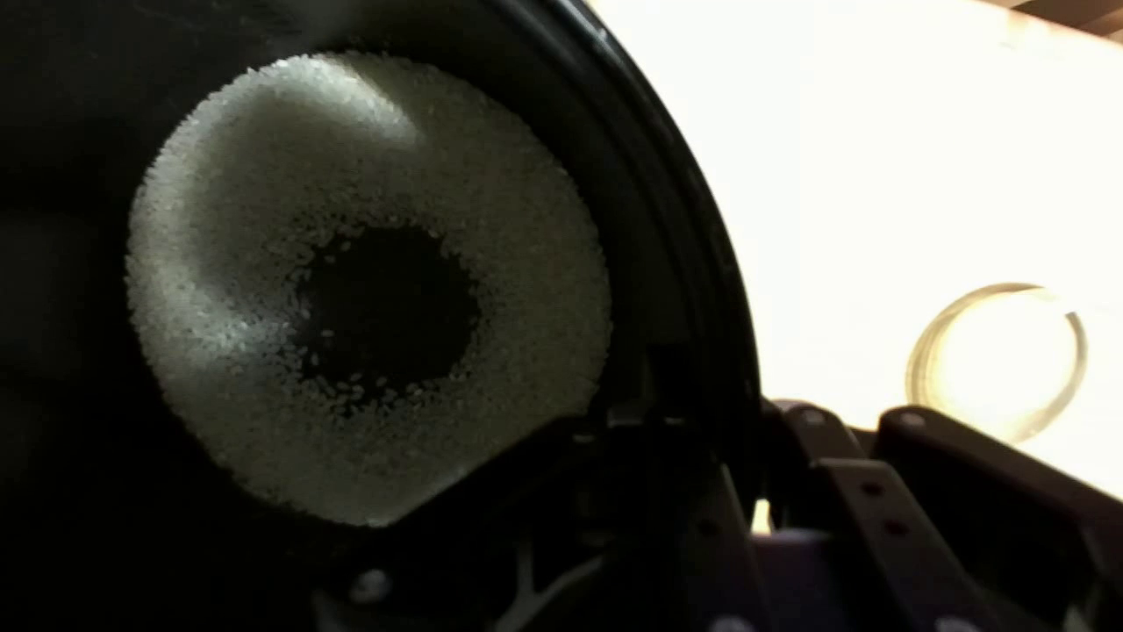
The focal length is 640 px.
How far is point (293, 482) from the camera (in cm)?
22.0
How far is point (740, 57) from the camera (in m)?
0.439
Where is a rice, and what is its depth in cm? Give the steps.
Pixel: (348, 146)
Edges: (161, 387), (556, 161)
Span in the image = √((556 − 161)² + (387 − 161)²) = 455 px
True span ≈ 14.8 cm
Distance from the camera = focal length × true span / span in the image = 640 × 14.8 / 455 = 20.8 cm
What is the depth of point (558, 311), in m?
0.206
